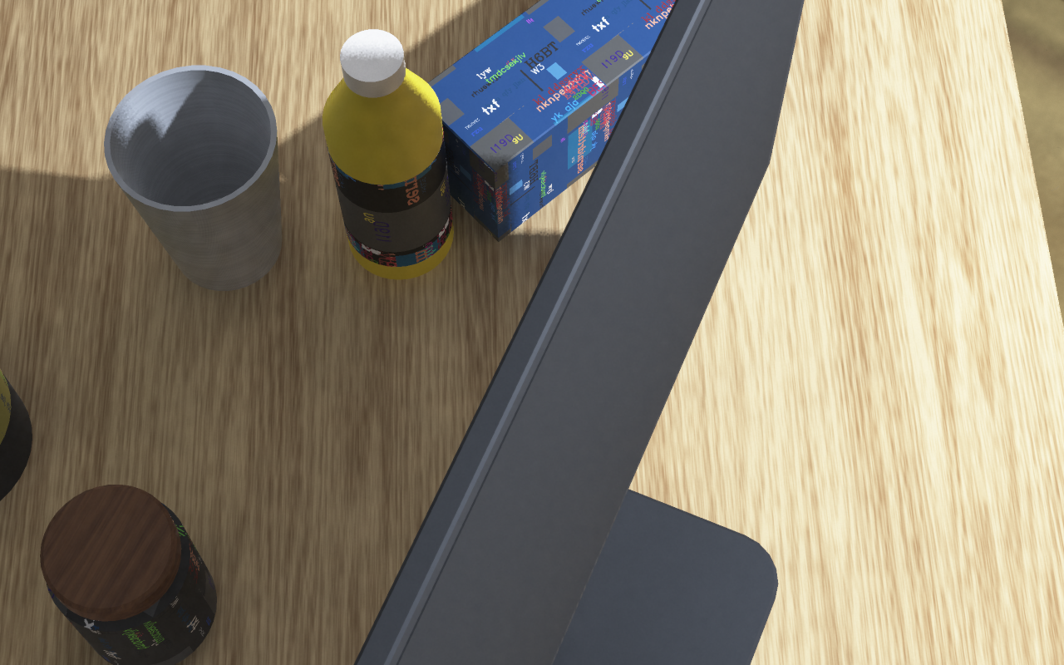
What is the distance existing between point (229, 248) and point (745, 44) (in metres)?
0.363

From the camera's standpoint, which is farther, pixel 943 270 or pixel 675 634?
pixel 943 270

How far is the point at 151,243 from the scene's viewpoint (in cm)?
95.6

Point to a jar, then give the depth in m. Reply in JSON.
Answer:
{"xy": [128, 576], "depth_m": 0.770}

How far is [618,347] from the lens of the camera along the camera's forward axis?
1.941ft

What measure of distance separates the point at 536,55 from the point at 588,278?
453 millimetres

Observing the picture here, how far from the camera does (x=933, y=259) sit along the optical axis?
3.101 ft

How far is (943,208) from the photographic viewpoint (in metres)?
0.960

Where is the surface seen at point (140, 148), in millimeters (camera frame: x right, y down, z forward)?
(-204, -96, 893)

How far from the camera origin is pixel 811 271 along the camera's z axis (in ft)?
3.093

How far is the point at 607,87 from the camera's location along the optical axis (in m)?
0.911

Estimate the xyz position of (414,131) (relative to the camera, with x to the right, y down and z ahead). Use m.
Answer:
(-0.057, -0.098, 0.834)

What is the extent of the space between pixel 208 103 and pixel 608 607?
33.3cm

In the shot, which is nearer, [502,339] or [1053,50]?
[502,339]

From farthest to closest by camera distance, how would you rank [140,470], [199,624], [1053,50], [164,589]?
1. [1053,50]
2. [140,470]
3. [199,624]
4. [164,589]

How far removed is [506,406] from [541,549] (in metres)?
0.157

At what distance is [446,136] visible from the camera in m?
0.909

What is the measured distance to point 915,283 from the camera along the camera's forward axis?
0.939m
